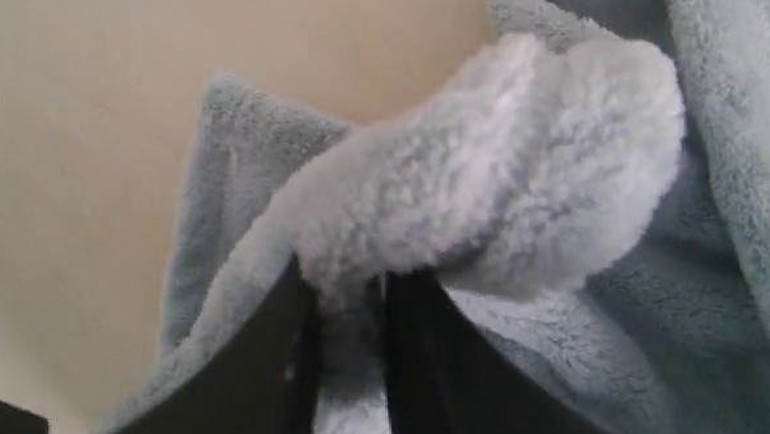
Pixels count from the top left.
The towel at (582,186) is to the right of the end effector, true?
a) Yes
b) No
a
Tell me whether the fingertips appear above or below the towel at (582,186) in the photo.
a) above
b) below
b
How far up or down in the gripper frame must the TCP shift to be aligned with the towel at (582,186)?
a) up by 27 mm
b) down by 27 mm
a
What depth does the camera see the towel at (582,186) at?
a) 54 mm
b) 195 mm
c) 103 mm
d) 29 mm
c
